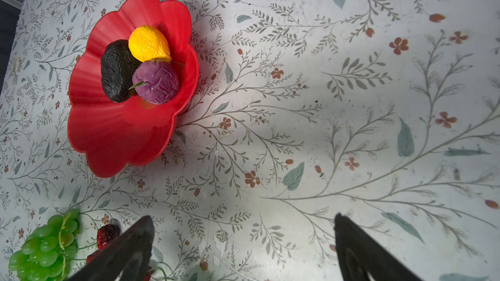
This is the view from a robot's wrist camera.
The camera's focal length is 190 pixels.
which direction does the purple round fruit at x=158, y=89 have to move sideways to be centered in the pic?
right
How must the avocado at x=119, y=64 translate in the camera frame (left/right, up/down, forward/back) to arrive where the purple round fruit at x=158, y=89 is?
right 70 millimeters; down 39 millimeters; back 28 millimeters
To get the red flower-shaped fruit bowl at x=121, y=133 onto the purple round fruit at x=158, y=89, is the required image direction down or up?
up
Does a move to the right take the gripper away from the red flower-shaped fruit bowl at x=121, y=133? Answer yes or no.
yes
